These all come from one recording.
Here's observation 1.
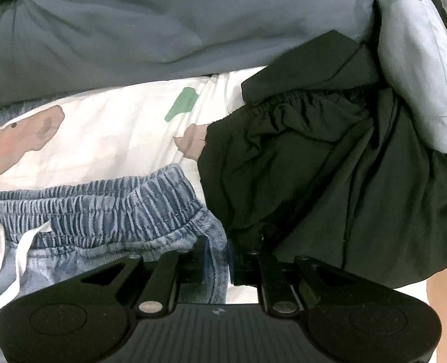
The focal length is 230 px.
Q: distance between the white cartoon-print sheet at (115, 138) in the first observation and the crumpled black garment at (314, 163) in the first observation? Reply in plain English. 205 millimetres
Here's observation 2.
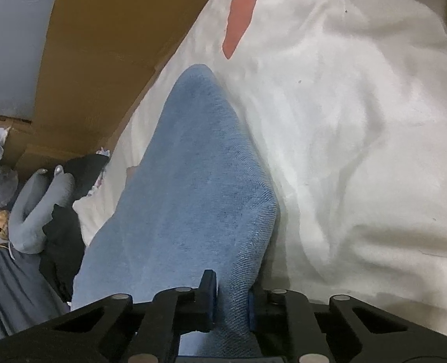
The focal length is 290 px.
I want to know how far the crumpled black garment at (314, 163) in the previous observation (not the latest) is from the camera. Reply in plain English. I'd estimate 178 millimetres.
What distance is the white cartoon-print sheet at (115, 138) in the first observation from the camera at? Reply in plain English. Roughly 232 millimetres.
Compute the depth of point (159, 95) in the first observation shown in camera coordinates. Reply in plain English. Depth: 260 millimetres.
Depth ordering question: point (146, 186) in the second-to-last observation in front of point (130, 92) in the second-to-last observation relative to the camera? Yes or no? Yes.
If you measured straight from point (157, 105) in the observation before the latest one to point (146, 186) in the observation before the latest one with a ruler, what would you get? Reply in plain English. Best guess: 145 millimetres.
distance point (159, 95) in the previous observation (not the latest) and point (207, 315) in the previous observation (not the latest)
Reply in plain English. It comes to 261 millimetres.
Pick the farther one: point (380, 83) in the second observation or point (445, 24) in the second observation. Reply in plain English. I think point (380, 83) in the second observation.
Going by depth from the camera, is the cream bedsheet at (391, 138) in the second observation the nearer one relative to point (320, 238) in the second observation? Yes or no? Yes.
